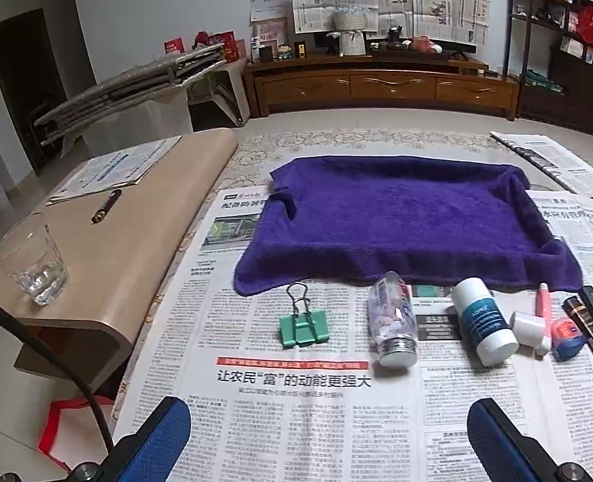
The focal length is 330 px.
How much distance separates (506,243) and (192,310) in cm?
36.0

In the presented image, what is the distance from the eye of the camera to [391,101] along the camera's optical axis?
199.0cm

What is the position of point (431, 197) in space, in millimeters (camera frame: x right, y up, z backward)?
(178, 63, -419)

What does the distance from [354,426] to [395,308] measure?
9.8cm

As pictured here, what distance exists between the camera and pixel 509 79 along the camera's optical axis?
70.29 inches

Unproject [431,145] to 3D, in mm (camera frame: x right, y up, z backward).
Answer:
(242, 186, -569)

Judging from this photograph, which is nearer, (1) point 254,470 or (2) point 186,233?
(1) point 254,470

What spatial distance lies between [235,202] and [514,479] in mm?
465

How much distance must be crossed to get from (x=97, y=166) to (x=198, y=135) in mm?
243

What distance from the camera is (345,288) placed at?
319 mm

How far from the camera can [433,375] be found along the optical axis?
234 millimetres

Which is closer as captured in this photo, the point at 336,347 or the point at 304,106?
the point at 336,347

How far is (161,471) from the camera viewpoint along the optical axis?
7.5 cm

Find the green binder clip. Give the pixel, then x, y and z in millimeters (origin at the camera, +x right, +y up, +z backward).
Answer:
[303,328], at (6, -74, -276)

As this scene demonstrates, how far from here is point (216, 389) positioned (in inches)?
9.96

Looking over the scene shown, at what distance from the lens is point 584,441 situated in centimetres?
15.2

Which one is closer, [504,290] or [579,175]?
[504,290]

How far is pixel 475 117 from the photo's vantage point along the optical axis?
1880 millimetres
